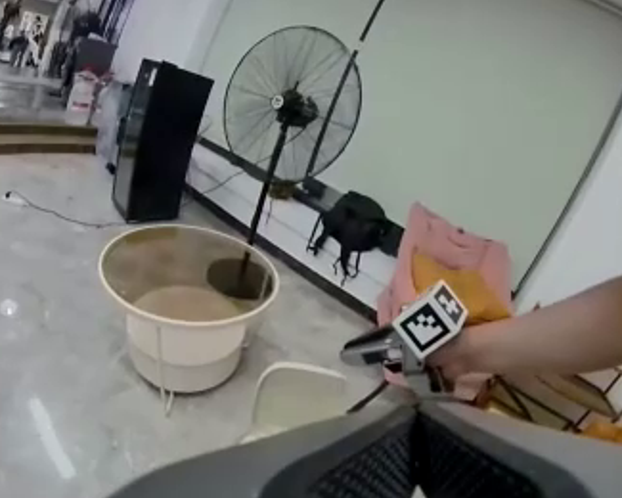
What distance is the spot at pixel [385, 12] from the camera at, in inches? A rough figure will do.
Around 70 in
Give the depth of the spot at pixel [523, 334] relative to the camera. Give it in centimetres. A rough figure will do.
Around 28 cm
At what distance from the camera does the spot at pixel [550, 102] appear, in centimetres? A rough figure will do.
Around 124 cm
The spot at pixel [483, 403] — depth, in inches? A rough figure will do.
Around 46 in
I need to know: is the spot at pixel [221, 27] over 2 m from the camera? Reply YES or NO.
YES
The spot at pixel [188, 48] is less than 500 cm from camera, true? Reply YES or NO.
YES
